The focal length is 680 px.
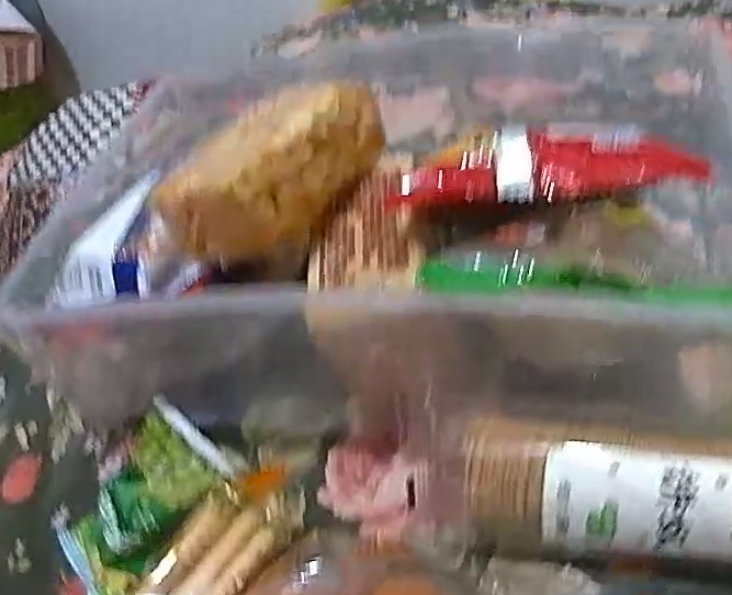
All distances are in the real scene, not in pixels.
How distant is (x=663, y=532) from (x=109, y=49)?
1.692m

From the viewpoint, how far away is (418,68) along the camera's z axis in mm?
284

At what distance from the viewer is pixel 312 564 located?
153 mm

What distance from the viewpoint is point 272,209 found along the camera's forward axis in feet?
0.662

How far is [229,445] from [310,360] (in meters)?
0.067

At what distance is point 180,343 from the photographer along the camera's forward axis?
0.207 metres

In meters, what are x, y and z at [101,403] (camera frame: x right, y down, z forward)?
(-0.108, 0.039, 0.260)

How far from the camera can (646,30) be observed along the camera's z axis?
23.6 centimetres

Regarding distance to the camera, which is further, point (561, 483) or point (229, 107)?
point (229, 107)

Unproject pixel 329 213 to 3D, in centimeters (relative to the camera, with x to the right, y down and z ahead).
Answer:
(-1.2, -2.8, 22.4)

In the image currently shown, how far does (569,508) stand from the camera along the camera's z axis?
0.508 ft

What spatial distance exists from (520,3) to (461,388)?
590mm

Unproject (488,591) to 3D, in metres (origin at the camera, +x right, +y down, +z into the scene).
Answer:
(0.034, 0.079, 0.171)

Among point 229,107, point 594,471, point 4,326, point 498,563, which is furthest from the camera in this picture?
point 229,107

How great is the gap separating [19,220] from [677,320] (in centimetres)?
95.5

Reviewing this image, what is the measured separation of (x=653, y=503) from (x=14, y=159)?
3.514 feet

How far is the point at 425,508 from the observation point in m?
0.194

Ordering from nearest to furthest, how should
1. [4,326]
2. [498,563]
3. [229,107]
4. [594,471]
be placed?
[594,471] → [498,563] → [4,326] → [229,107]

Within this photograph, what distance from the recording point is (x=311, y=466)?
225mm

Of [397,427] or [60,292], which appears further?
[60,292]

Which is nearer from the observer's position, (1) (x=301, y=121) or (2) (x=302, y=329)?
(2) (x=302, y=329)

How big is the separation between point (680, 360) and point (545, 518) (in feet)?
0.170

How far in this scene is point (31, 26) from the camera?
1338 millimetres
